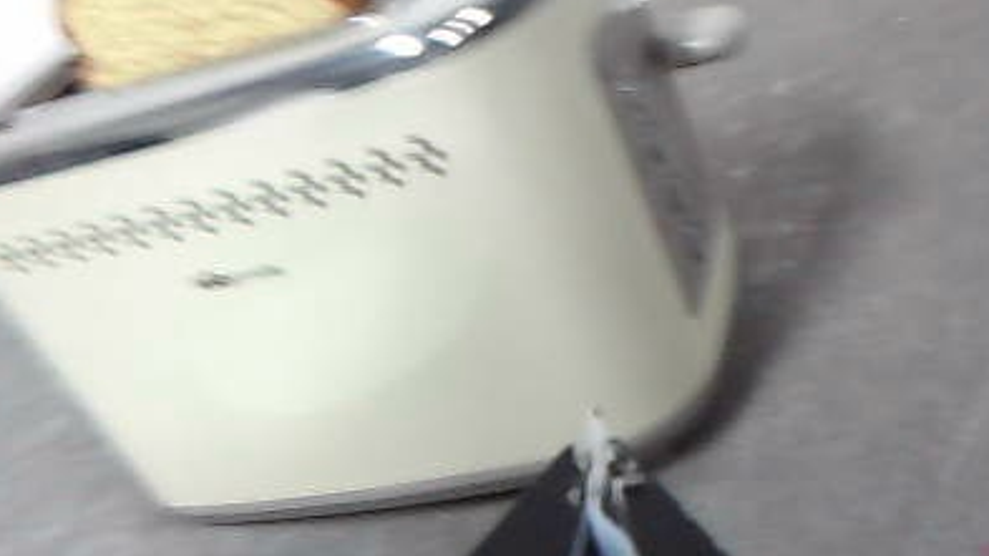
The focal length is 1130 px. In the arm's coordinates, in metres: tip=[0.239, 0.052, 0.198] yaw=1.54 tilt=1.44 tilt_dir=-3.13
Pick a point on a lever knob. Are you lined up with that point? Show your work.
Lever knob: pixel (690, 36)
Going straight down, the gripper lands: below the picture
Error right in the picture: about 0.018 m
Error up in the picture: about 0.278 m
Picture right, in the arm's axes = (cos(yaw), sin(yaw)) = (cos(1.54), sin(1.54)) = (0.031, 1.000)
Picture up, in the arm's axes = (-sin(yaw), cos(yaw)) = (-1.000, 0.031)
Move = error right * picture right + error up * picture up = 0.018 * (0.031, 1.000) + 0.278 * (-1.000, 0.031) = (-0.277, 0.027) m
Target = tip + move = (0.239, 0.052) + (-0.277, 0.027) = (-0.038, 0.079) m
Distance to move = sqrt((-0.277)^2 + 0.027^2) = 0.278 m
Lined up (within 0.02 m)? 0.278 >= 0.02, so no
